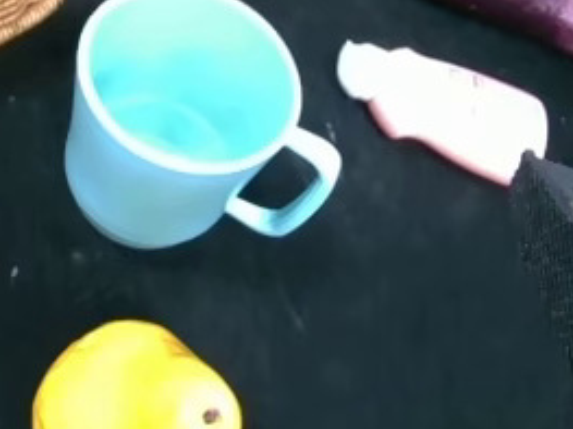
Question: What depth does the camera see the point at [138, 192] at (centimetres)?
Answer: 25.2 centimetres

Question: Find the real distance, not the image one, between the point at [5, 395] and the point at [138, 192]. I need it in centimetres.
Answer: 9.7 centimetres

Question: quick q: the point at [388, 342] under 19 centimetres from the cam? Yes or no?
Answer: no

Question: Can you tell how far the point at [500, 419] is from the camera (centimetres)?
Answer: 34.5 centimetres

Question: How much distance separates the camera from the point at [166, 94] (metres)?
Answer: 0.309 metres

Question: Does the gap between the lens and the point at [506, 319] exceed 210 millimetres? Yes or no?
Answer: yes

